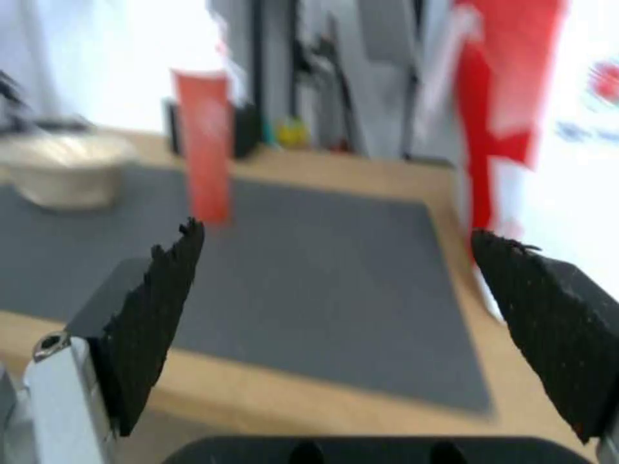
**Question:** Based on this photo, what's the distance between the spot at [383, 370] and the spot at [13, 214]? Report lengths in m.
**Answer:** Approximately 0.607 m.

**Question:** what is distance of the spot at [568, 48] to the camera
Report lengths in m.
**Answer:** Approximately 0.262 m.

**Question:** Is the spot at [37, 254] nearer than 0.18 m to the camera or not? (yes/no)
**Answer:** No.

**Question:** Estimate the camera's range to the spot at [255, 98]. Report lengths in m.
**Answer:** Approximately 0.987 m.

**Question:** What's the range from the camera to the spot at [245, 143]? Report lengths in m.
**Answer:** Approximately 0.742 m.

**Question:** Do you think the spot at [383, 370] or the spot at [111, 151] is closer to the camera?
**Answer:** The spot at [383, 370].

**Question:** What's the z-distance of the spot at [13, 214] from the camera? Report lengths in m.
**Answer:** Approximately 0.507 m.

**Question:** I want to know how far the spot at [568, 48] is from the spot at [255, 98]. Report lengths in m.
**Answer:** Approximately 0.848 m.

